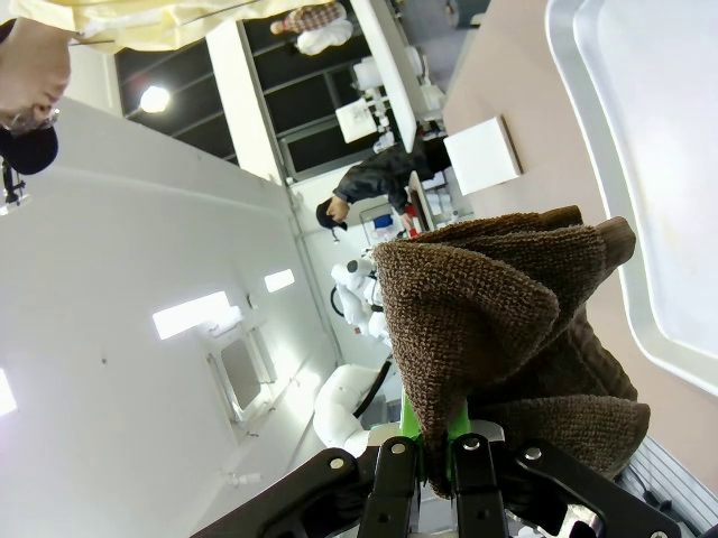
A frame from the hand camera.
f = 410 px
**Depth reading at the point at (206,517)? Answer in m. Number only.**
2.10

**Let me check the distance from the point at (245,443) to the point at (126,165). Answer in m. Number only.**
2.20

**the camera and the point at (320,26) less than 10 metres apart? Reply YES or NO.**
YES

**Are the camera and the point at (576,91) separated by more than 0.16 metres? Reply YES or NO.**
YES

